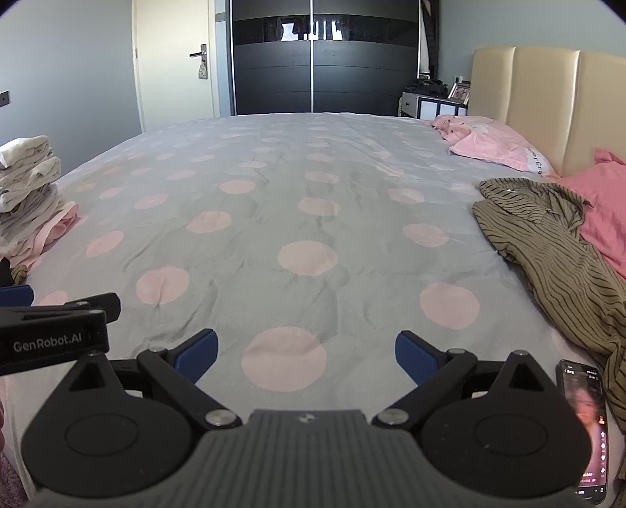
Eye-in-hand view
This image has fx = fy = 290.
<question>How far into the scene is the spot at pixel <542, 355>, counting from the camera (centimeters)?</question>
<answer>Roughly 21.9 cm.</answer>
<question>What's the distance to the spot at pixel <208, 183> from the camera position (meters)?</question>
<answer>Roughly 0.569 m.</answer>
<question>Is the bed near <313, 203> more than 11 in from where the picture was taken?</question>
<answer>Yes.</answer>
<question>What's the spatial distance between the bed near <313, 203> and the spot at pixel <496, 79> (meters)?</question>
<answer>Roughly 1.352 m.</answer>
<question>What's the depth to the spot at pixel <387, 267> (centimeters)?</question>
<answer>Roughly 34.2 cm.</answer>
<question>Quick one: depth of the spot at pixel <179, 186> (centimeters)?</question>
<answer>Roughly 56.6 cm.</answer>
